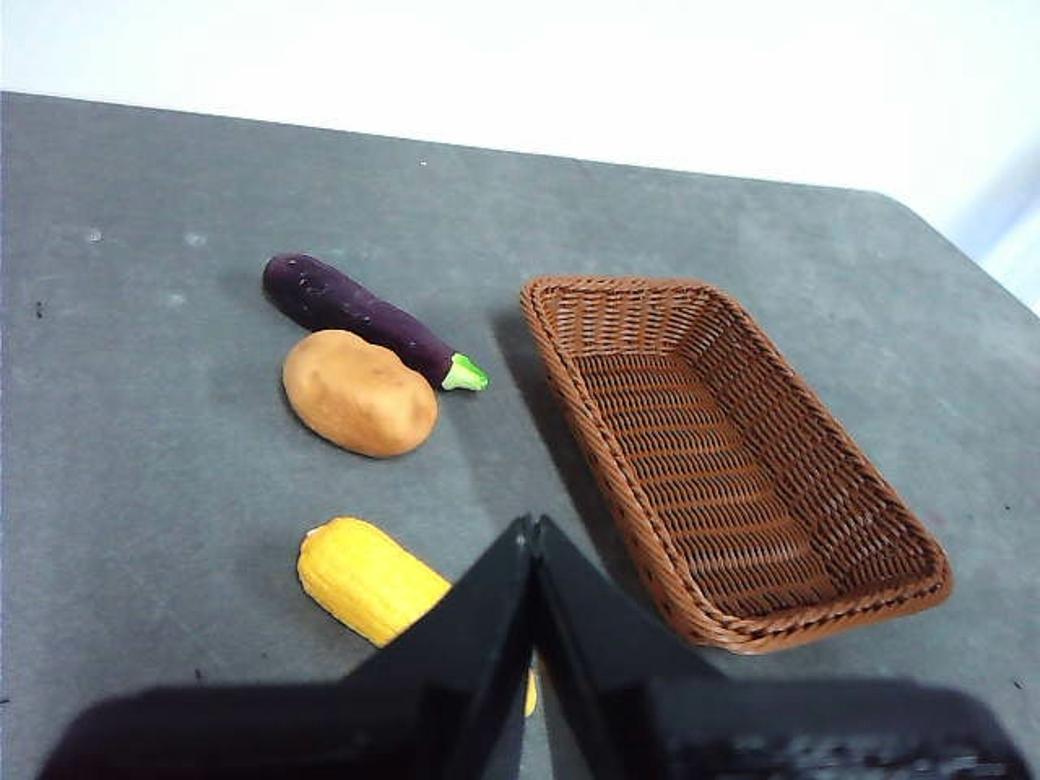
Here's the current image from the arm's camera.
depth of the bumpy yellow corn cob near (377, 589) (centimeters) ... 34
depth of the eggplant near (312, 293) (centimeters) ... 50
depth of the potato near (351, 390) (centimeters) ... 41
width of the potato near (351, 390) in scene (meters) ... 0.06
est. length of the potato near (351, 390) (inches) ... 4
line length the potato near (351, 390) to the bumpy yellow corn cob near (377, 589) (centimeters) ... 12
